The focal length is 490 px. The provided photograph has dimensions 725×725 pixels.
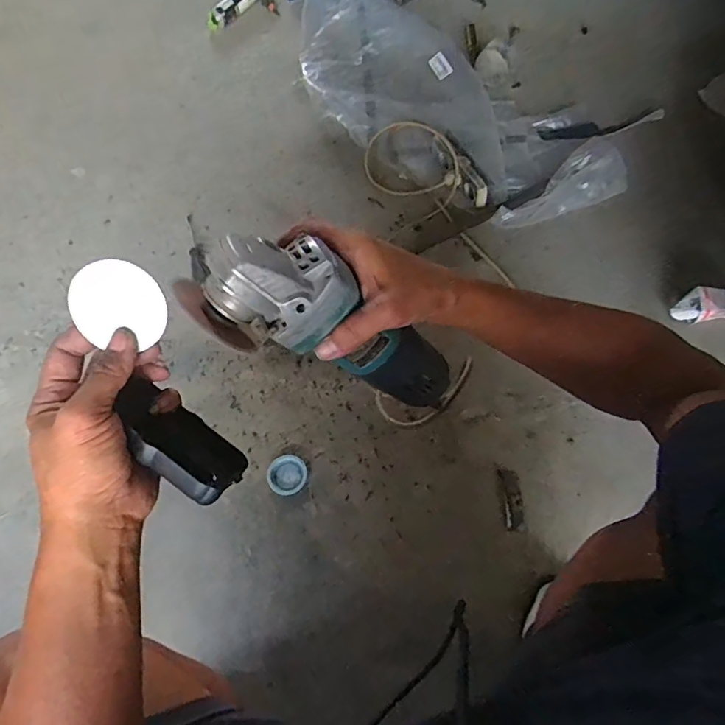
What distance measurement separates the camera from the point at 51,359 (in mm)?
319

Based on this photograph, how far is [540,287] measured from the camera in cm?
99.8

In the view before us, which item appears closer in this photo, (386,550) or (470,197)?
(386,550)

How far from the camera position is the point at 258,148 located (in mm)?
1115

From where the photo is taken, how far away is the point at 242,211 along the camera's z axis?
106.3cm

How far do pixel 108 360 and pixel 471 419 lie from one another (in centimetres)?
63.1

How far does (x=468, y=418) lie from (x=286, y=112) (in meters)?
0.869

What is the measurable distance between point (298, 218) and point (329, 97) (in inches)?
13.07

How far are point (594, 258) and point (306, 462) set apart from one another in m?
0.690

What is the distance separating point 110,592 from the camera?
293mm

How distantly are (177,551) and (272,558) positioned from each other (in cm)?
13.7

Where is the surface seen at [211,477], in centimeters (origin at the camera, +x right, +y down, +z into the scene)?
(-10.3, 7.9, 33.4)

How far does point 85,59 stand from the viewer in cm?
135.4

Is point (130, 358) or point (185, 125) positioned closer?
point (130, 358)

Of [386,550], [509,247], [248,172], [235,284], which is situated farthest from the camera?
[248,172]

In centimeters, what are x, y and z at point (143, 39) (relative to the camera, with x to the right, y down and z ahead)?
(-62.3, -91.9, 139.7)

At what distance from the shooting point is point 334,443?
0.815m

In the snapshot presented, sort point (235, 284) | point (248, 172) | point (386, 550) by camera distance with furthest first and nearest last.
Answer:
point (248, 172)
point (386, 550)
point (235, 284)

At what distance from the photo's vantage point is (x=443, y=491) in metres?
0.775

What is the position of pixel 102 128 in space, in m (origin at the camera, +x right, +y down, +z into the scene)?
(-0.625, -0.563, 1.183)

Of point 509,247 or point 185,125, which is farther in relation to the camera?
point 185,125

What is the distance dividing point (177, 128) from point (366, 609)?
1103mm

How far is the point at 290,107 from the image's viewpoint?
1202mm
